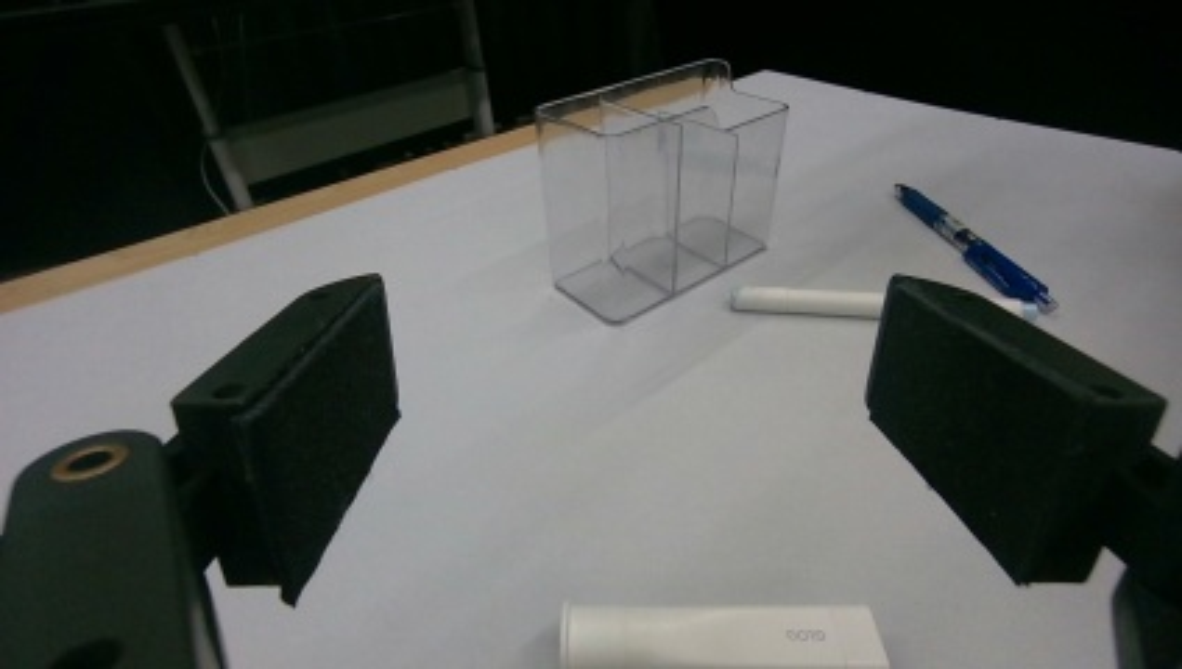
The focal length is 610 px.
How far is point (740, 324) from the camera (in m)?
0.315
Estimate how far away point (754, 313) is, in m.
0.323
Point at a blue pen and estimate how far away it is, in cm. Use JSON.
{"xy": [1010, 280], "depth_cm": 31.8}
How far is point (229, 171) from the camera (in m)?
1.498
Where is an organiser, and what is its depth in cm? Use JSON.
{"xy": [659, 146], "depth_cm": 27.5}
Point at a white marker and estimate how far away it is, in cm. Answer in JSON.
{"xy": [754, 299], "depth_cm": 31.7}
